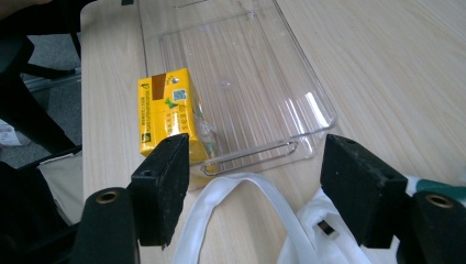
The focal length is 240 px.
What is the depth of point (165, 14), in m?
0.39
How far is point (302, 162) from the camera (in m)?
0.26
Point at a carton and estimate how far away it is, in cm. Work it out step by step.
Location: (165, 112)
Opposite edges: (138, 128), (193, 115)
Size in the image = √((193 − 138)² + (128 − 115)²) = 57 px
True size ≈ 3.9 cm
Distance = focal length × true size ÷ size in the image = 240 × 3.9 ÷ 57 = 16.4 cm
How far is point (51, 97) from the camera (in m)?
1.17
